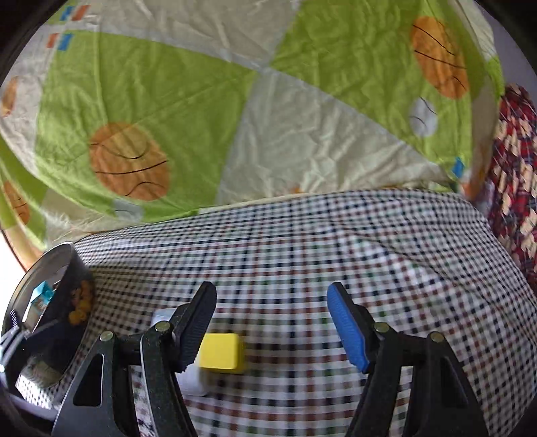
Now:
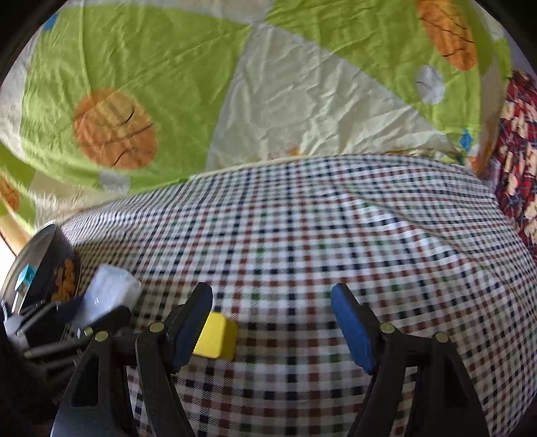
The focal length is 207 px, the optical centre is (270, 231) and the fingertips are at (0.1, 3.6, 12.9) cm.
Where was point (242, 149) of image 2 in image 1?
[248, 187]
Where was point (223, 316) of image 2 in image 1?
[235, 338]
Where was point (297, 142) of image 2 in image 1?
[298, 181]
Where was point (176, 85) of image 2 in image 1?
[188, 125]
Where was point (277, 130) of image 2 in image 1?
[280, 170]
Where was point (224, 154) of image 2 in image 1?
[232, 192]
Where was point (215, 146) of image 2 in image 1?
[224, 184]
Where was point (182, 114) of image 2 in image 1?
[194, 153]
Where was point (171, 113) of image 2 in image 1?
[183, 151]
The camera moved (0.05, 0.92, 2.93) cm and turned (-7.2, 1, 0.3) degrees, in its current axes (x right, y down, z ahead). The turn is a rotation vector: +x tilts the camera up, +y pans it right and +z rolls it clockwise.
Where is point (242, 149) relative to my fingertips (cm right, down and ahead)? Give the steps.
Same point in image 1: (248, 187)
Lens distortion: too large to triangulate
Depth ≈ 28.4 cm
Right of the camera ≈ -4.2 cm
Down from the camera ≈ -11.9 cm
Offset = (right, down, depth) − fingertips = (-4.2, -11.9, 28.4) − (0.1, 3.6, 12.9) = (-4.3, -15.5, 15.5) cm
Between the fingers? no
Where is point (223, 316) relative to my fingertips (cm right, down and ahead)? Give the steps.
Same point in image 1: (235, 338)
Lens distortion: too large to triangulate
Depth ≈ 11.6 cm
Right of the camera ≈ -2.9 cm
Down from the camera ≈ 5.2 cm
Offset = (right, down, depth) − fingertips = (-2.9, 5.2, 11.6) − (0.1, 3.6, 12.9) = (-3.0, 1.6, -1.3) cm
Between the fingers? maybe
